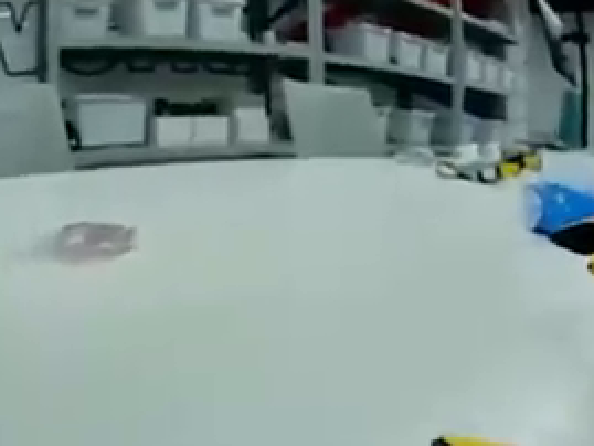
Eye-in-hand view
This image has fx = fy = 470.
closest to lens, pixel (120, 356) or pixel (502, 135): Pixel (120, 356).
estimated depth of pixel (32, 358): 9 inches.
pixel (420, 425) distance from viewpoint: 8 inches.
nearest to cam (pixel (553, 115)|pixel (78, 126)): Pixel (78, 126).
